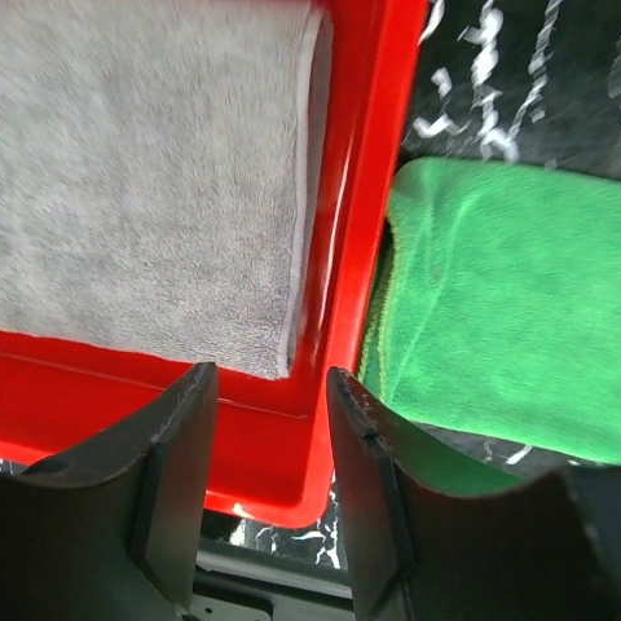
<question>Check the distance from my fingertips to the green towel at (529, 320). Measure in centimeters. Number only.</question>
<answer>17.6</answer>
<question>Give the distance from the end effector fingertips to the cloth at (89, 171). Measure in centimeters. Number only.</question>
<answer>17.8</answer>
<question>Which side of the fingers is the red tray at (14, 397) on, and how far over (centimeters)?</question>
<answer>16.2 to the left</answer>
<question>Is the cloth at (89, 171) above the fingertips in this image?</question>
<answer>yes</answer>
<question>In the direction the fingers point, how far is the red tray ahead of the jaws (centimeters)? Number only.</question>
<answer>7.9</answer>
